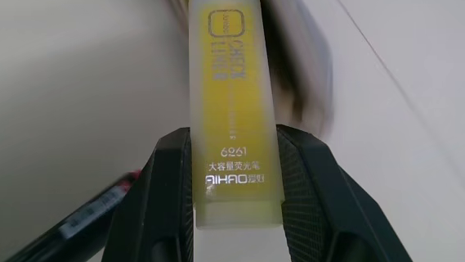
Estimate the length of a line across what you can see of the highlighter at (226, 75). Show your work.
Real span ≈ 2.4 cm
Opposite edges: (189, 78), (268, 73)
Span in the image = √((268 - 189)² + (78 - 73)²) = 79 px
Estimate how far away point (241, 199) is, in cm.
8.2
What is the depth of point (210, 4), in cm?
10.8
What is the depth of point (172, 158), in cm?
7.7
